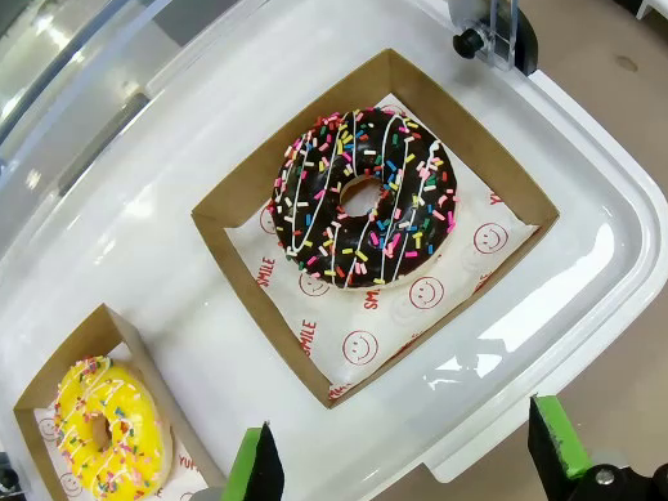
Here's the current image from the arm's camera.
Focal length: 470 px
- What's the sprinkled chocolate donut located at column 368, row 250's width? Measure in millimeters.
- 88 millimetres
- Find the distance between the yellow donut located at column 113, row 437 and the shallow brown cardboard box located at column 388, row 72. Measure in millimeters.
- 258 millimetres
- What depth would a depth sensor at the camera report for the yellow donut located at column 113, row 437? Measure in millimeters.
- 226 millimetres
